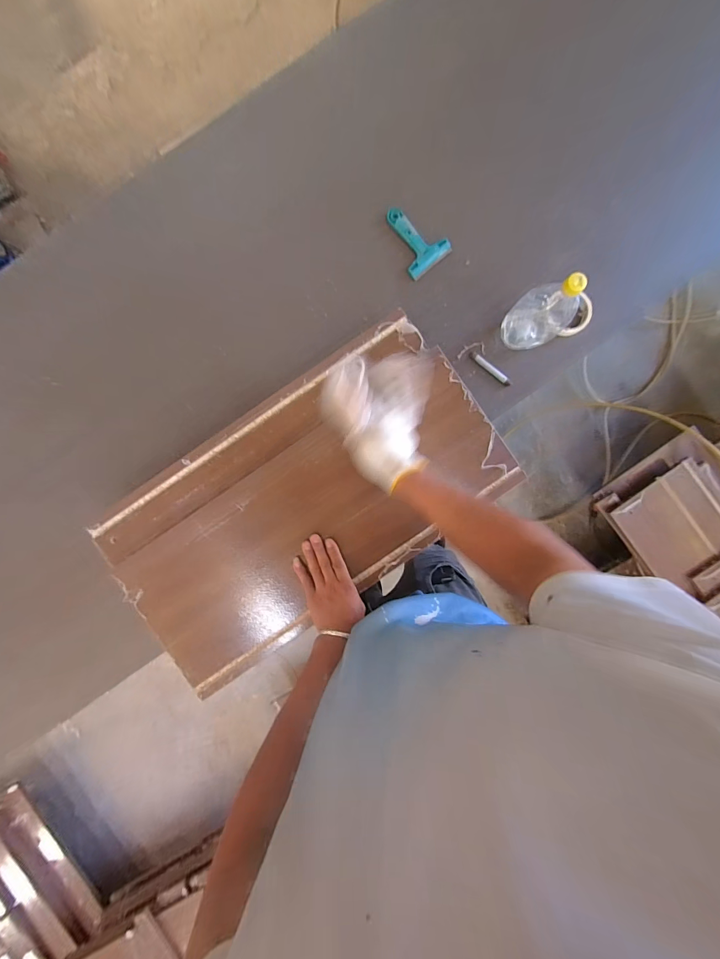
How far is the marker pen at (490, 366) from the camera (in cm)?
71.5
